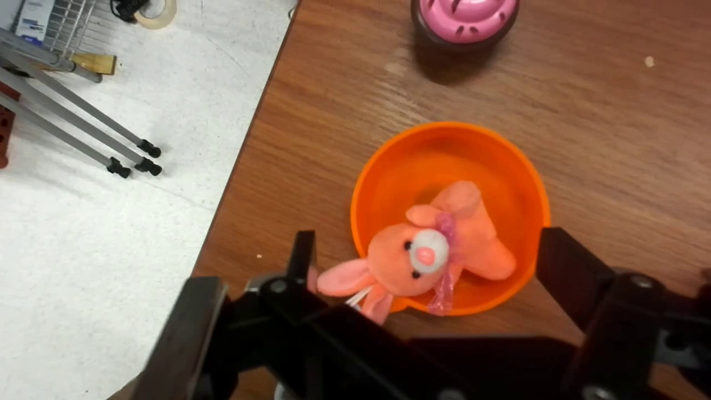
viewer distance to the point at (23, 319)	42.6 in
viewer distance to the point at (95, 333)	41.6 in
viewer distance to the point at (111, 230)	41.9 in
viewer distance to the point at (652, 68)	8.2 in
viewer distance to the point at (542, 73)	8.5 in
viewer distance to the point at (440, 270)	6.9 in
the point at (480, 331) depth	8.4 in
